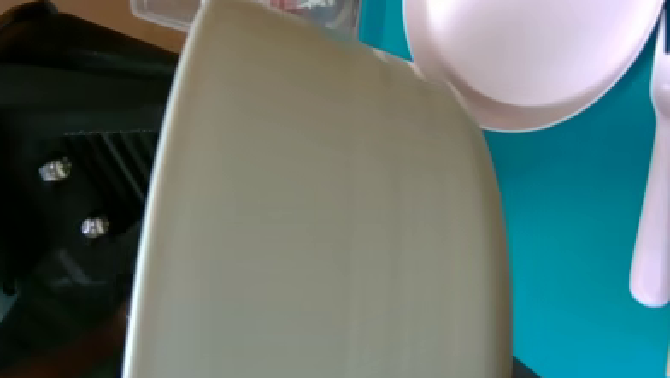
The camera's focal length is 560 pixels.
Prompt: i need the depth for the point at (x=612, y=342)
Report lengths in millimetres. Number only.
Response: 333

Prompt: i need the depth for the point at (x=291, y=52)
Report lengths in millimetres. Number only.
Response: 81

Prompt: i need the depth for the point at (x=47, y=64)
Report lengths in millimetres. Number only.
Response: 143

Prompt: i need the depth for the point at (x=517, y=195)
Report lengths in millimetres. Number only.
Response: 373

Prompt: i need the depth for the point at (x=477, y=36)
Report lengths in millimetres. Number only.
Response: 378

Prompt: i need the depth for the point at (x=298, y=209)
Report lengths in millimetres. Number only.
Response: 71

